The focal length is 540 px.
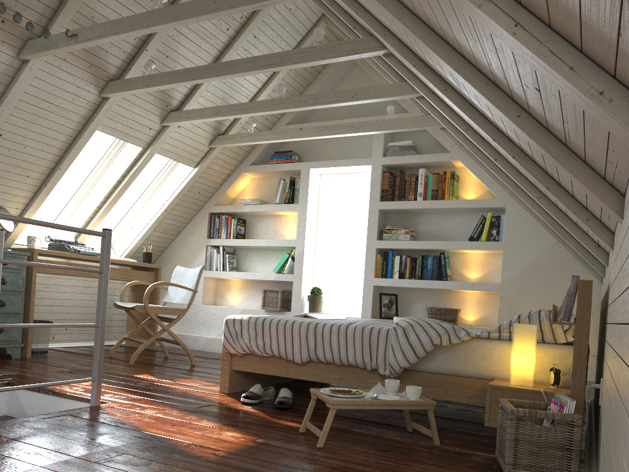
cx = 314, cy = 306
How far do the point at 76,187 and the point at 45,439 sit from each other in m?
3.29

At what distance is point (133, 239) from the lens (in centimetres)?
525

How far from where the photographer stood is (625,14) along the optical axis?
0.59m

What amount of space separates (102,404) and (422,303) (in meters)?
2.88

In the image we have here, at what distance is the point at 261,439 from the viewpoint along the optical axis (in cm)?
213

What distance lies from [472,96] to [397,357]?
1.16m

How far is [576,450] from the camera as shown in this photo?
1821 millimetres

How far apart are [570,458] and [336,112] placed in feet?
13.2

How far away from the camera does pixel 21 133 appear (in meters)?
3.61

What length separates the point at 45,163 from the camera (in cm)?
392

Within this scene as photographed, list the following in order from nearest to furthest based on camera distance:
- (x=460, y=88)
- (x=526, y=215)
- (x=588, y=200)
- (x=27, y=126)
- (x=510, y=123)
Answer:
(x=510, y=123) < (x=588, y=200) < (x=460, y=88) < (x=27, y=126) < (x=526, y=215)

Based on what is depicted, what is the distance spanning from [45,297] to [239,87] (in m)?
2.43

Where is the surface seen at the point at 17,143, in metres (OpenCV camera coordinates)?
(-2.01, -1.10, 3.66)

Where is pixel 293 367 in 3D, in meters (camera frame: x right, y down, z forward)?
(-0.11, 0.33, 2.90)

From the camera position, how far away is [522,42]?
32.0 inches

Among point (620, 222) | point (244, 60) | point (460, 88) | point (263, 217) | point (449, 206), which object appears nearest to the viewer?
point (620, 222)

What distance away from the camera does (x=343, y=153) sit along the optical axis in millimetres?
5017

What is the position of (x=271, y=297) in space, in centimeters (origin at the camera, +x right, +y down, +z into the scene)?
(-41, -9, 505)

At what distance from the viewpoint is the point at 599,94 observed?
76 cm

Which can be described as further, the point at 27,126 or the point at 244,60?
the point at 27,126

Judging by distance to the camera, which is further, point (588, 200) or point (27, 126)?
point (27, 126)

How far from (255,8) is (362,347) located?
5.43ft

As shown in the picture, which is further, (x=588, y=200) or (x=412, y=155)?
(x=412, y=155)
